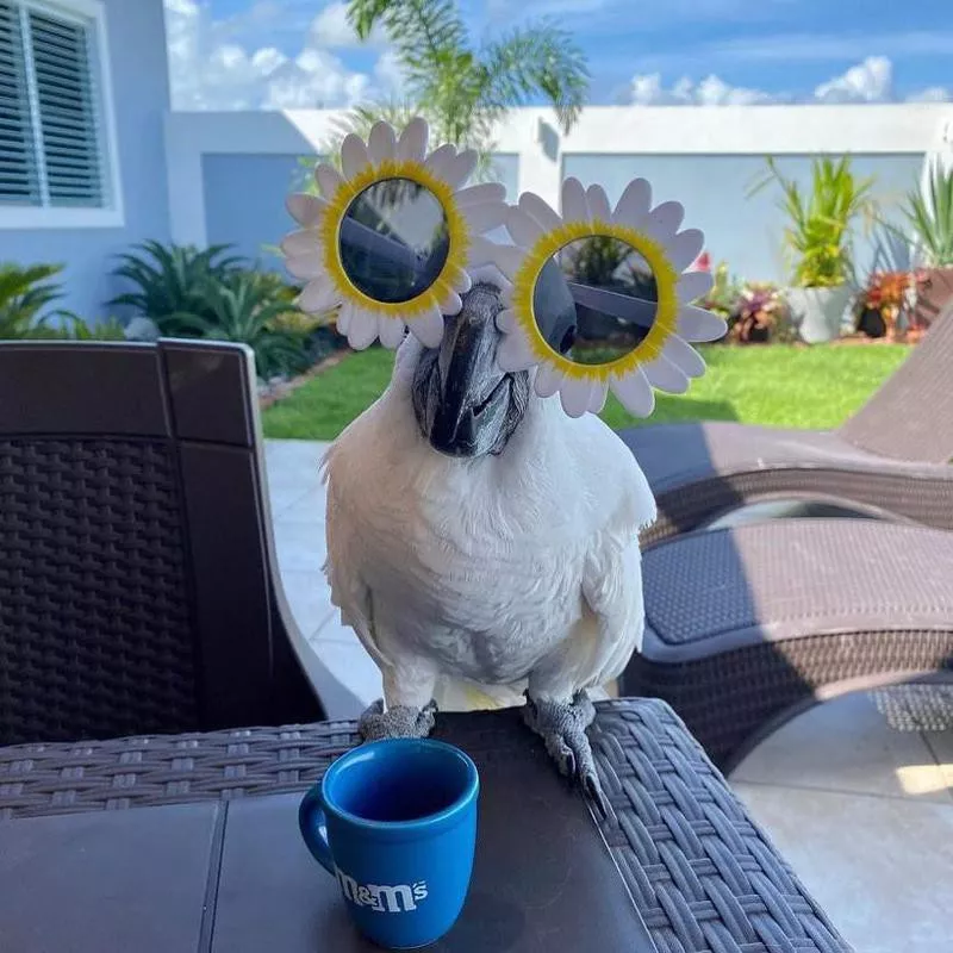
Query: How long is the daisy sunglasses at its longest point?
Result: Approx. 18.2 cm
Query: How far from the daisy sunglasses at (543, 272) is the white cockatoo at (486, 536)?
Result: Approx. 12.0 cm
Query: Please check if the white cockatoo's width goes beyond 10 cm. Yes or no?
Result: Yes
